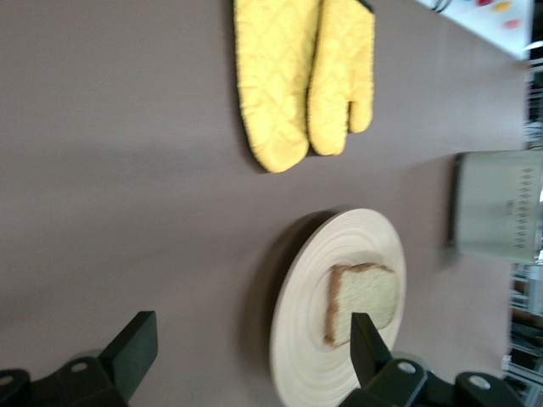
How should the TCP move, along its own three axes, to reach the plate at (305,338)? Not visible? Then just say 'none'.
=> 5.1 centimetres right; 13.8 centimetres down; 26.5 centimetres forward
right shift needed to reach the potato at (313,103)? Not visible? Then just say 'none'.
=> none
